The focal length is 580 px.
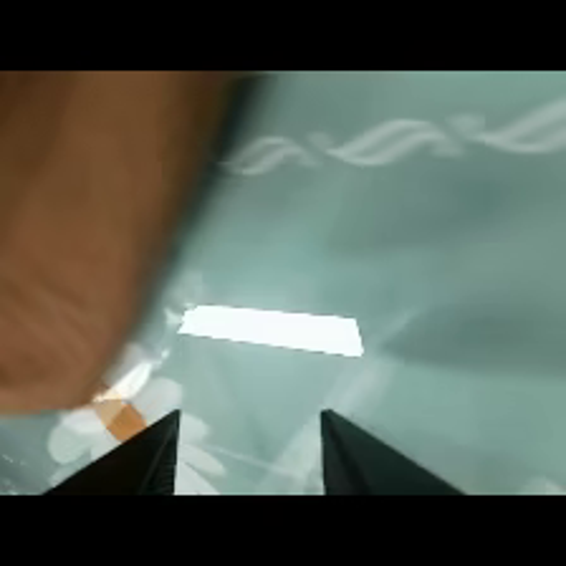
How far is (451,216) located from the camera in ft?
0.458

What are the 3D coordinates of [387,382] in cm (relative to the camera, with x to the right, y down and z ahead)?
(4.4, 2.1, 18.1)

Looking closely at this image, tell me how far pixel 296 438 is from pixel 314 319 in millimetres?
62

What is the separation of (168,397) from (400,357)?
0.406 ft

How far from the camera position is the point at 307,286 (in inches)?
7.02

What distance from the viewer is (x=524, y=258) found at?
0.439ft

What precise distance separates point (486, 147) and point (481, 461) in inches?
3.83

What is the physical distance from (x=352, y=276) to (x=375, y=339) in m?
0.022

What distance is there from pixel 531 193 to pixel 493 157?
0.011 metres

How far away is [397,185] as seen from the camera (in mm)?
143

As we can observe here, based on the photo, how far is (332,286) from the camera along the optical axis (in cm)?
17.3

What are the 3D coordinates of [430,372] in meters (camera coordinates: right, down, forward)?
(0.054, 0.017, 0.169)

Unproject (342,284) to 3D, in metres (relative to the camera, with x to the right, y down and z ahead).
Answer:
(0.028, -0.009, 0.170)

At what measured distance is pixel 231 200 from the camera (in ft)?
0.581

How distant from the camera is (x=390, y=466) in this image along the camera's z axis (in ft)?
0.482

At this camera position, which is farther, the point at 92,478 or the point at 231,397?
the point at 231,397

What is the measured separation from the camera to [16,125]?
213 mm

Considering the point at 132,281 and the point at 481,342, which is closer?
the point at 481,342

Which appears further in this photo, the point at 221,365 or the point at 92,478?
the point at 221,365

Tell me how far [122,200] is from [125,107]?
0.115ft

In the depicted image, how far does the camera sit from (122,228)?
0.702 ft
